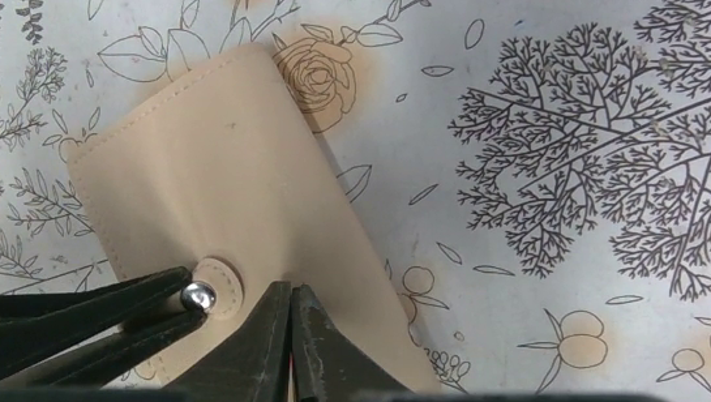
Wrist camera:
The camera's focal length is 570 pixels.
**Question:** How far away from the viewer does pixel (517, 363) sit (millimeters)? Reply in plain English.
**Answer:** Pixel (517, 363) sits 151 millimeters from the camera.

**Question:** Estimate, in the real 3D scene, the distance from pixel (364, 381) to pixel (517, 363). I need it in millimeters. Reply in plain English.
**Answer:** The Euclidean distance from pixel (364, 381) to pixel (517, 363) measures 82 millimeters.

**Question:** What depth does the camera see pixel (185, 52) at (millimeters)? Reply in plain English.
**Answer:** From the viewpoint of this photo, pixel (185, 52) is 168 millimeters away.

**Question:** Between pixel (248, 400) and pixel (463, 259), how much farther out is the latter (millimeters)? Reply in plain English.
**Answer:** The distance from the camera to pixel (463, 259) exceeds that to pixel (248, 400) by 81 millimeters.

**Question:** What's the straight distance from pixel (248, 400) over to pixel (185, 52) (millimeters)? Reply in plain English.
**Answer:** From pixel (248, 400) to pixel (185, 52) it is 125 millimeters.

**Question:** I want the one farther from the camera, pixel (364, 381) or pixel (191, 5). Reply in plain English.
**Answer:** Given pixel (364, 381) and pixel (191, 5), the farther one from the lens is pixel (191, 5).

**Question:** How far is pixel (463, 259) located from pixel (191, 5) (millimeters)? Reply in plain English.
**Answer:** The distance from pixel (463, 259) to pixel (191, 5) is 107 millimeters.

